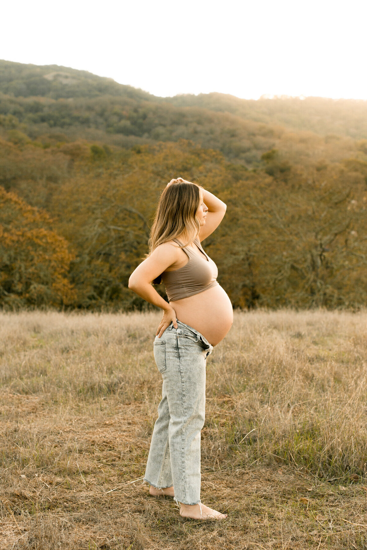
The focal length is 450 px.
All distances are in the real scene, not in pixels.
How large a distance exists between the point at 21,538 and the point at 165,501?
0.87 meters

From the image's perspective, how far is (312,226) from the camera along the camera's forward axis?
1492 centimetres

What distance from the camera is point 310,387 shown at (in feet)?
14.2

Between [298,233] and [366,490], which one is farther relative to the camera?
[298,233]

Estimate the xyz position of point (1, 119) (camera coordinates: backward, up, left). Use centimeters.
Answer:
(-4025, 1408, 1642)

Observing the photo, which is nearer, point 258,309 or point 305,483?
point 305,483

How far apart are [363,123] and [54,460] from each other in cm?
4658

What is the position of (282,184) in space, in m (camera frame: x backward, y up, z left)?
(-19.30, 3.91, -4.26)

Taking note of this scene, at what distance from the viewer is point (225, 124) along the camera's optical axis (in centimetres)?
4941

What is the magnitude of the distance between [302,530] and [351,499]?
0.49m

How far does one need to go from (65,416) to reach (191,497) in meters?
1.77

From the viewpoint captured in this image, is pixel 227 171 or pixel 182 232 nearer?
pixel 182 232

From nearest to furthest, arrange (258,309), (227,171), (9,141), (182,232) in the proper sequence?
(182,232) → (258,309) → (227,171) → (9,141)

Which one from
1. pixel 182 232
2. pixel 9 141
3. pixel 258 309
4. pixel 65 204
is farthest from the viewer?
pixel 9 141

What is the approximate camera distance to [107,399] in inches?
172

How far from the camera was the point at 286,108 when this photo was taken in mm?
64312

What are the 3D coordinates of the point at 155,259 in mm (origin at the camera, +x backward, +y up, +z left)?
(-2355, 80, 149)

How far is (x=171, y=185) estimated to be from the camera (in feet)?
8.23

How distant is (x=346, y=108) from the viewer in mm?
54031

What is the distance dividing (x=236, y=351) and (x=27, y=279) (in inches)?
441

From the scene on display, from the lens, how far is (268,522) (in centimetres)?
252

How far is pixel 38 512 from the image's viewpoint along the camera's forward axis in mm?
2586

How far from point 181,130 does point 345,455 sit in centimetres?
4620
